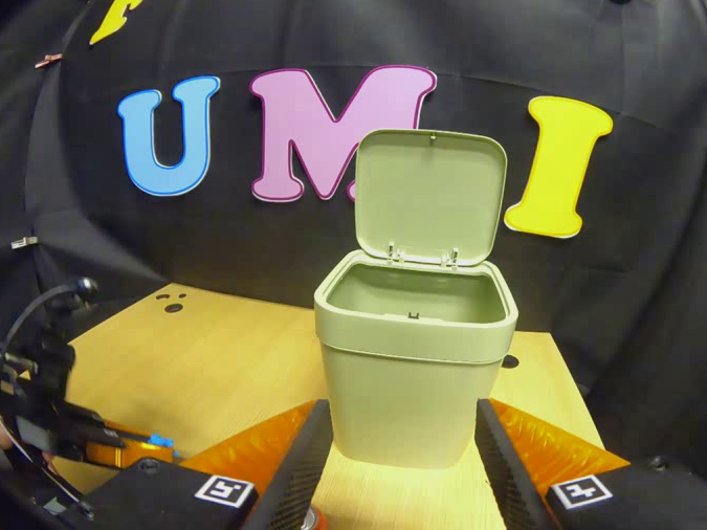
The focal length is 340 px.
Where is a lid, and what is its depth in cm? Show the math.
Position in the image: (429, 171)
Opposite edges: (355, 189), (501, 203)
Span in the image = sqrt((501 - 355)^2 + (203 - 189)^2) = 147 px
Physical span: about 19.5 cm
Distance = focal length * physical span / span in the image = 340 * 19.5 / 147 = 45.1 cm
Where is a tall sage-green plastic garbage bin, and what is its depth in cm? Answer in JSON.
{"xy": [416, 307], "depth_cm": 51.6}
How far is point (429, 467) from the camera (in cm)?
36.6
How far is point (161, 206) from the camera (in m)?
0.65
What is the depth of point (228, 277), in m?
0.80
